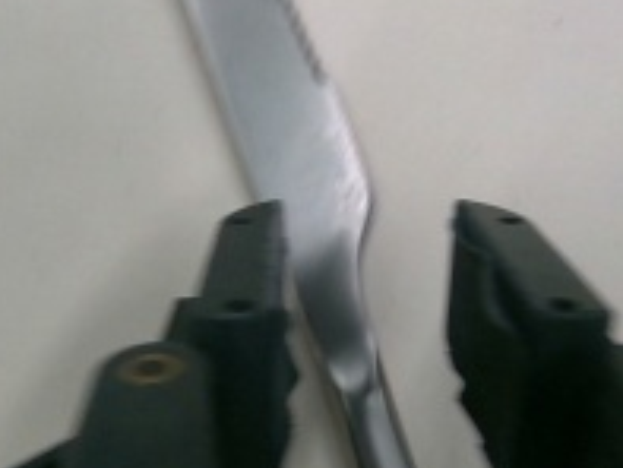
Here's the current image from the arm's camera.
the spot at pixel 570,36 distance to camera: 142 millimetres
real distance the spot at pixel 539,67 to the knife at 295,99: 50 millimetres
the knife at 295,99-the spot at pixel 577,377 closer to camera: The spot at pixel 577,377
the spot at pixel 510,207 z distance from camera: 138 millimetres
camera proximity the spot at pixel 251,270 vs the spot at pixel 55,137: The spot at pixel 251,270
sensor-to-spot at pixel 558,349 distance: 76 millimetres
